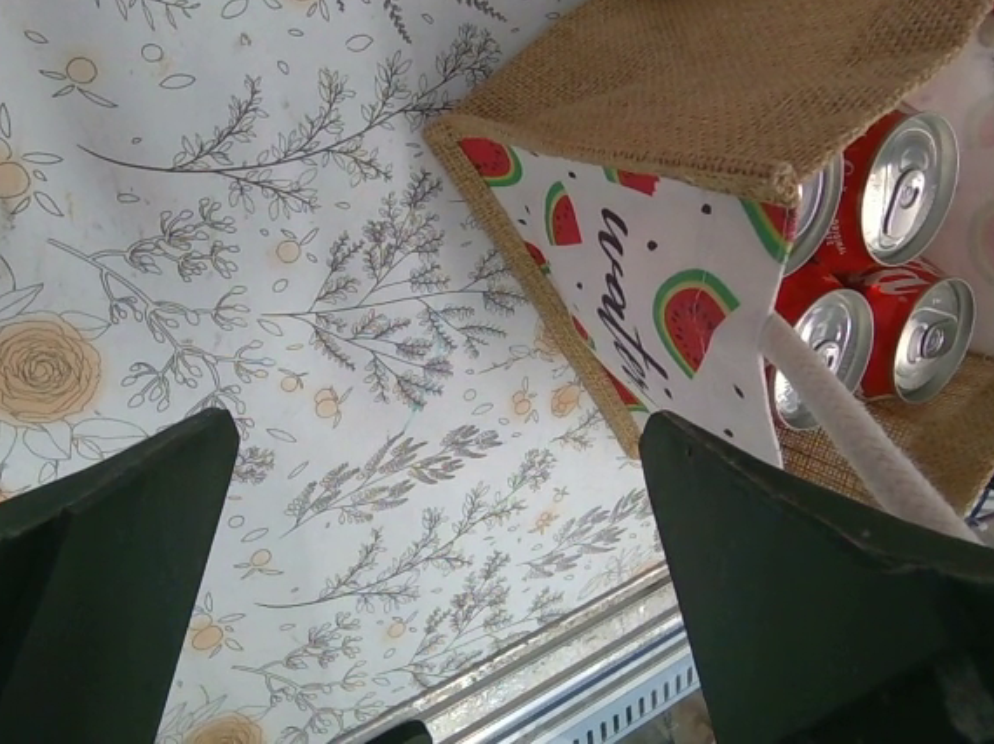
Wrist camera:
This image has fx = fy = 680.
The Euclidean distance from the gripper fingertips to the canvas bag at pixel (724, 68) is 16.1 centimeters.
The side of the gripper that the red cola can at pixel (904, 164) is on is the right.
Along the tool axis, the red cola can at pixel (904, 164) sits beyond the tool tip by 11.1 centimeters.
